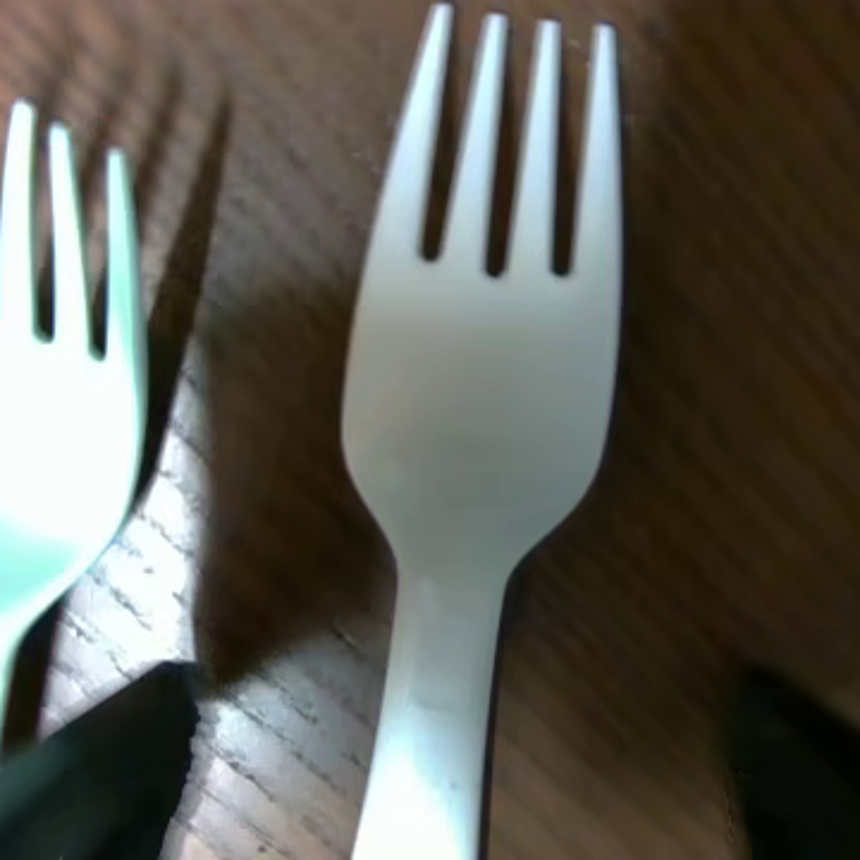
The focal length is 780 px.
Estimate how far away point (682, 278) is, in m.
0.08
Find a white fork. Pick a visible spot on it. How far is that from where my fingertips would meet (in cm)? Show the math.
Where the fingertips would meet: at (445, 705), depth ≈ 9.5 cm
White fork: at (481, 366), depth ≈ 7.7 cm
Forward = object depth - fingertip depth = 7.7 - 9.5 = -1.8 cm
Right of the fingertips ≈ 0.4 cm
Down from the fingertips ≈ -4.0 cm
Total distance = √(forward² + right² + down²) = √((-1.8)² + 0.4² + (-4.0)²) = 4.4 cm
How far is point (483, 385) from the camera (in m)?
0.08
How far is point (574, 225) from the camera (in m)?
0.08
